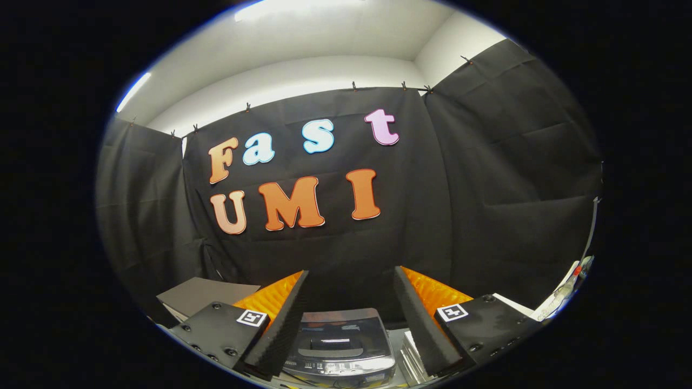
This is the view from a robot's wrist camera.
In this image, the depth of the spot at (417, 115) is roughly 108.1 cm.
Looking through the camera, the spot at (306, 159) is about 101.3 cm away.
A string stretched from the spot at (311, 247) to the spot at (358, 87) would measure 140.8 cm.
The segment joining the spot at (204, 182) and the spot at (417, 115) has a length of 170.0 cm.
Looking at the spot at (358, 87) and the spot at (204, 182), the camera sits closer to the spot at (204, 182).
